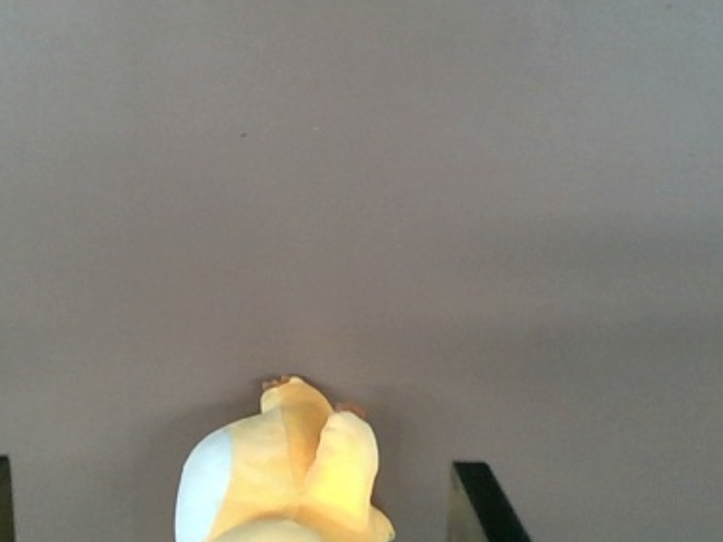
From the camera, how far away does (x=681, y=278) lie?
56.0 cm

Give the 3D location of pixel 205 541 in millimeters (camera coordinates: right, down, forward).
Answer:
(-100, 170, 498)

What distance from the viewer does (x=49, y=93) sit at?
19.64 inches

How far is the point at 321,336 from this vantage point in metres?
0.546

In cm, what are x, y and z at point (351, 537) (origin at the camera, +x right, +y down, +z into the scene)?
(-0.6, 15.0, 45.3)

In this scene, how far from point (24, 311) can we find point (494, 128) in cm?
35.3

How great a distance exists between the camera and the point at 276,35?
0.502m

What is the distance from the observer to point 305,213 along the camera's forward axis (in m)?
0.529

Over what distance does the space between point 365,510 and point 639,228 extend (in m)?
0.266

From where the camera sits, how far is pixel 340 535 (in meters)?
0.444

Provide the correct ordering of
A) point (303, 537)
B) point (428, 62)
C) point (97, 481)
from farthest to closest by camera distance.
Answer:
point (97, 481) > point (428, 62) > point (303, 537)

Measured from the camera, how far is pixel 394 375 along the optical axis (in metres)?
0.557

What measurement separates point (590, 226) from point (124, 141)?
32.8 centimetres

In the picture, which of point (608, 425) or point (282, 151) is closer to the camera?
point (282, 151)

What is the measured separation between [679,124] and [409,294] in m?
0.217

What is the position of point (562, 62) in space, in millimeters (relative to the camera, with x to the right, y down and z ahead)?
(135, -141, 521)

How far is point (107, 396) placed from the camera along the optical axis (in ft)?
1.790

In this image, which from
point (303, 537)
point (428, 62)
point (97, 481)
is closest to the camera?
point (303, 537)

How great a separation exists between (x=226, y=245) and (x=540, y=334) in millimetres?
230

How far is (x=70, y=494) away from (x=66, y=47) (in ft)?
1.051

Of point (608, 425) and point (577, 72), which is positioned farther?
point (608, 425)

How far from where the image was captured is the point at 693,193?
1.798 feet

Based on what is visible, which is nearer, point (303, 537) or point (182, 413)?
point (303, 537)
